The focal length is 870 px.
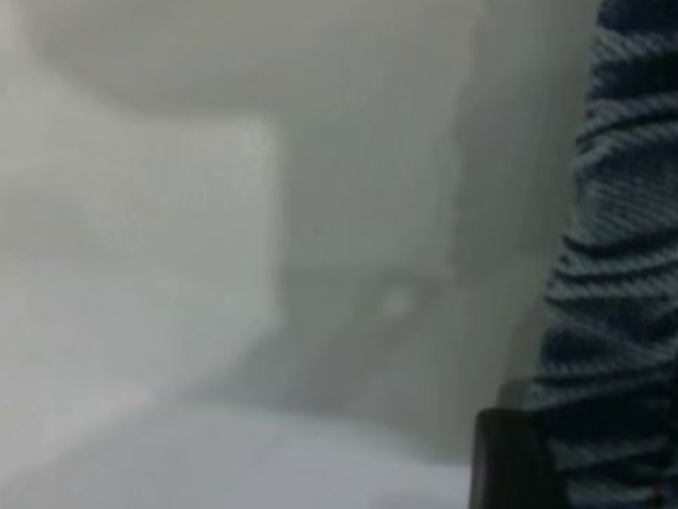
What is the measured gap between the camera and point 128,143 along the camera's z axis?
0.118 metres

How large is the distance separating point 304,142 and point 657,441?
0.211 feet

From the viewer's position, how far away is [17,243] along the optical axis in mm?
120

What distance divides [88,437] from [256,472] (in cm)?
2.5

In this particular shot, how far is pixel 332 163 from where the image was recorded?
4.73 inches

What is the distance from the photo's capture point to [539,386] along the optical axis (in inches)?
4.91

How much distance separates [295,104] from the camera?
11.8 cm

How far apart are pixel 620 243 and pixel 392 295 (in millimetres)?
32

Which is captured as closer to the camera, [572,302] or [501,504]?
[501,504]

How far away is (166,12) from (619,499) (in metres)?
0.090

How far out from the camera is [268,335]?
0.124m

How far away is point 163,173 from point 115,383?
0.032 meters

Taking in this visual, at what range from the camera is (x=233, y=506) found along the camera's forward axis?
12.8 cm

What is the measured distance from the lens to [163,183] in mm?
119

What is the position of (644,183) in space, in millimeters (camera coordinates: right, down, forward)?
(42, -10, 119)

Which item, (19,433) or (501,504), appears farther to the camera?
(19,433)

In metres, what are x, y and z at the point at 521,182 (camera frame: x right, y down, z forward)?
(0.026, -0.010, 0.126)

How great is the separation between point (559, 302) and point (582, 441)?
20mm

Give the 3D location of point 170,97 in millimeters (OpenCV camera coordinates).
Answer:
(-22, -21, 116)

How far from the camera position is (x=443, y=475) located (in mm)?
133
